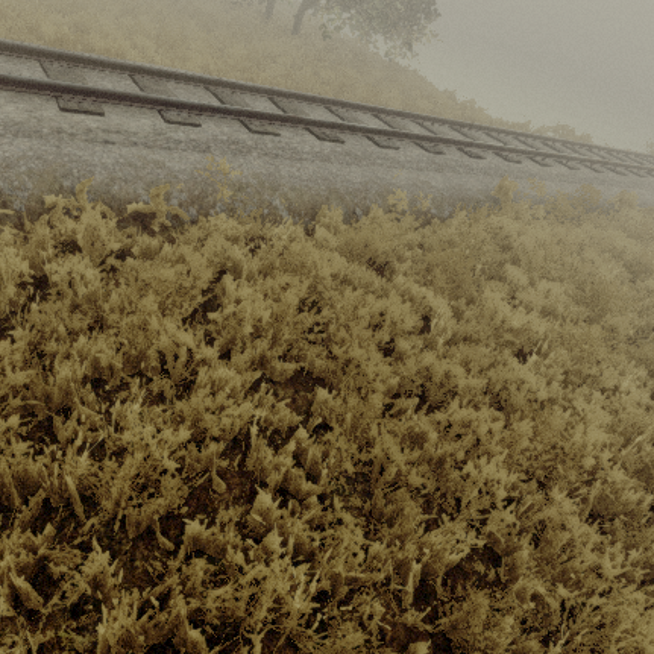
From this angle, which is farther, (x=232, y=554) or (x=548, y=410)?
(x=548, y=410)

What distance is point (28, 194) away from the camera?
4.86m

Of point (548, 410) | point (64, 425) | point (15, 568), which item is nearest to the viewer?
point (15, 568)

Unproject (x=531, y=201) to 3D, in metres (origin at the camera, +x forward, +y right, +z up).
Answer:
(10.50, 4.34, 2.72)

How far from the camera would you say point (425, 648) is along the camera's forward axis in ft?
9.99

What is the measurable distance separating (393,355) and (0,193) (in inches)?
174

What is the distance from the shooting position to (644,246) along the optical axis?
10516 millimetres

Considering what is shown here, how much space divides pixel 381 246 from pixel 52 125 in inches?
172

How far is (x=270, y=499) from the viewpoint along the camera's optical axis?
3304 millimetres

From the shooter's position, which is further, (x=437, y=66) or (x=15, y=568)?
(x=437, y=66)

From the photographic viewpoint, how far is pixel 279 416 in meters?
4.08

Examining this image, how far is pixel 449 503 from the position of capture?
406 centimetres

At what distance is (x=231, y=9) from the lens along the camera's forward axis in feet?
64.2

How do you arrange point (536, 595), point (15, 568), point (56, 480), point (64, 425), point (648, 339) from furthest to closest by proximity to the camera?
1. point (648, 339)
2. point (536, 595)
3. point (64, 425)
4. point (56, 480)
5. point (15, 568)

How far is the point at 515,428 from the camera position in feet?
14.1

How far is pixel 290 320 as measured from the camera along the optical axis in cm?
458

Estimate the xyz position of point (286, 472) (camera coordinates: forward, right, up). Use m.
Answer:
(3.66, -0.31, -1.07)

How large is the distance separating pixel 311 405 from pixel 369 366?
0.65 m

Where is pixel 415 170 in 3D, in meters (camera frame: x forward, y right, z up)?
(9.30, 1.68, 3.04)

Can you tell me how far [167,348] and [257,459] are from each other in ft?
3.68

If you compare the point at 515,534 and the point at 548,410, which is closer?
the point at 515,534

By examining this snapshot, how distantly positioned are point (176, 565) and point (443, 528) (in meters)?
1.87
